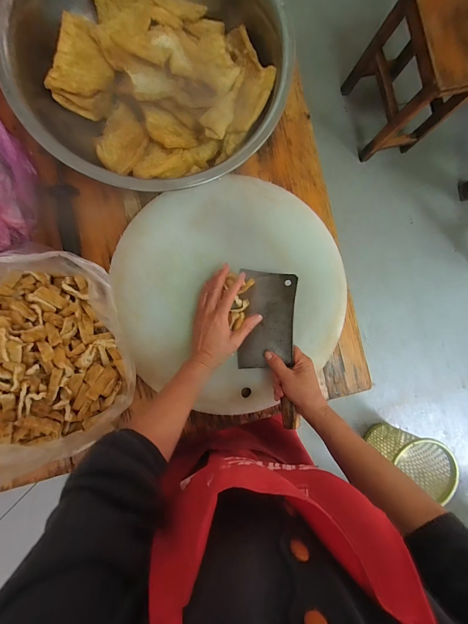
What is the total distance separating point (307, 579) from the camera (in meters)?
0.180

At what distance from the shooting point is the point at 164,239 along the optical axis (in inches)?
18.85

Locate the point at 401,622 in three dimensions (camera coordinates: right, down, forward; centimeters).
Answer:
(9.7, 18.0, 16.2)

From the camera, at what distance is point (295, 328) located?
0.524 m

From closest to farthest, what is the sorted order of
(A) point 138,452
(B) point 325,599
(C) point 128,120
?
(B) point 325,599 → (A) point 138,452 → (C) point 128,120

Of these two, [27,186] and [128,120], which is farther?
[128,120]

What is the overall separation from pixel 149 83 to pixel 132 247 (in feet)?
0.792

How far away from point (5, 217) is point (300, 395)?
496mm

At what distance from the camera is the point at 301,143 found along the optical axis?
1.734 feet

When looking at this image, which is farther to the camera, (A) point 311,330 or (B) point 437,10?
(B) point 437,10

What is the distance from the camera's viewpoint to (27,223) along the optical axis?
42.3 cm

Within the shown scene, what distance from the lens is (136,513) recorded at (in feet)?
0.828

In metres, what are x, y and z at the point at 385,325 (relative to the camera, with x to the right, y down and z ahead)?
(0.747, 0.069, 1.379)

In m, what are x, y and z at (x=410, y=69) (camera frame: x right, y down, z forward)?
(0.765, -1.053, 1.213)

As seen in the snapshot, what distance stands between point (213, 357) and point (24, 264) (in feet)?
0.980

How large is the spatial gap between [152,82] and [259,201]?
235 mm

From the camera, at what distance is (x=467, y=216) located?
4.709 ft

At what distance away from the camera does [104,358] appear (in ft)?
1.487

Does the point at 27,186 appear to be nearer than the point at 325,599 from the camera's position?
No

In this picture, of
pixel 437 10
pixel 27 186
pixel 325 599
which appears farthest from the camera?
pixel 437 10

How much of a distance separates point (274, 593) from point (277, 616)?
0.011 meters

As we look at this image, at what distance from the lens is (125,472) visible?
0.900 ft

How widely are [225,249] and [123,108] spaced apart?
283 millimetres
